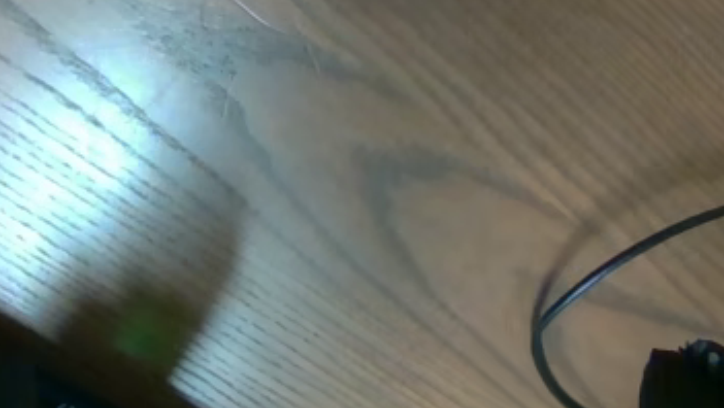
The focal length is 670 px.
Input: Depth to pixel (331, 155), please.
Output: 29.7 cm
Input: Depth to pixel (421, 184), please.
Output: 30.8 cm
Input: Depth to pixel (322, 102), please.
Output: 28.8 cm
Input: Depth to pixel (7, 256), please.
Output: 29.8 cm
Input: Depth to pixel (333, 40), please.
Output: 27.8 cm
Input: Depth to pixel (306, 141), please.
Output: 29.3 cm
